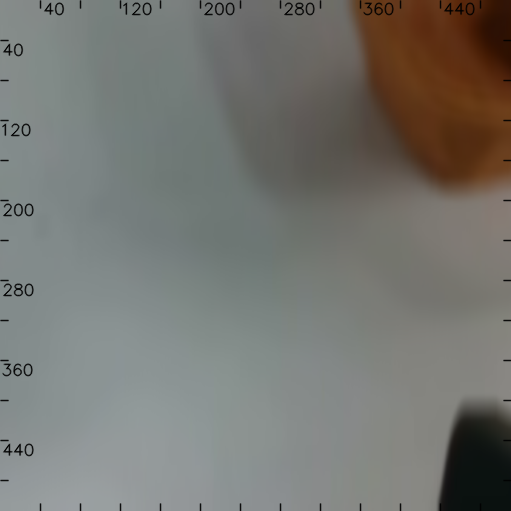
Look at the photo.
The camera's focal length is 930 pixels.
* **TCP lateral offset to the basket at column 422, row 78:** 135 millimetres to the right
